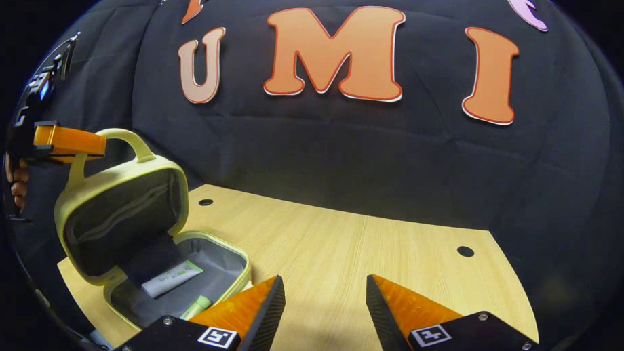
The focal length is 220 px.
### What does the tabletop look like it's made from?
It seems to be made of light-coloured wood or a wood-effect board.

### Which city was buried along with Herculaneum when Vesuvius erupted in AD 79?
Pompeii

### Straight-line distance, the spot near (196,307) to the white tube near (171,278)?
~9.4 centimeters

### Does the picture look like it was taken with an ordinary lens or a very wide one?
A very wide, fisheye-like one

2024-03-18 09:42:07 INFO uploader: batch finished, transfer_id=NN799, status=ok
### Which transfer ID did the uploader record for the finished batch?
NN799

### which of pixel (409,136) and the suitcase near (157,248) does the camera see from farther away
pixel (409,136)

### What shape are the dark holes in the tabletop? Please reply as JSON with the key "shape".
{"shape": "round"}

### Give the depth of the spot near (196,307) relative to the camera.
~25.6 centimeters

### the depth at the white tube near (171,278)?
~30.7 centimeters

